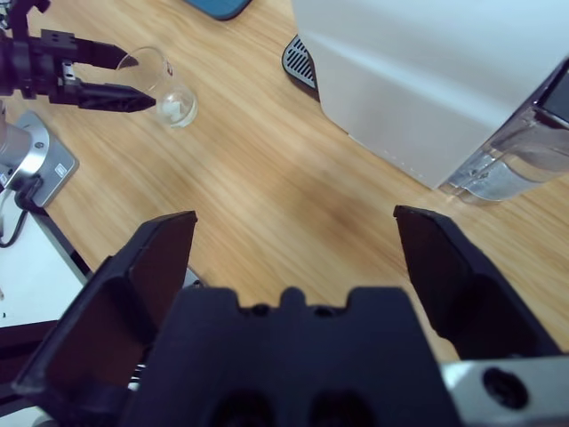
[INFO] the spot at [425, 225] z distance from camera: 102 mm
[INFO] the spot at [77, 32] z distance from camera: 486 mm
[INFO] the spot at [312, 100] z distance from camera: 364 mm
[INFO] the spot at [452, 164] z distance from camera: 240 mm
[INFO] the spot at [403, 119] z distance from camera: 239 mm
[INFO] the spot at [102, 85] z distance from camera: 288 mm
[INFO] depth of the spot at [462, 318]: 85 mm
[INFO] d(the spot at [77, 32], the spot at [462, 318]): 734 mm
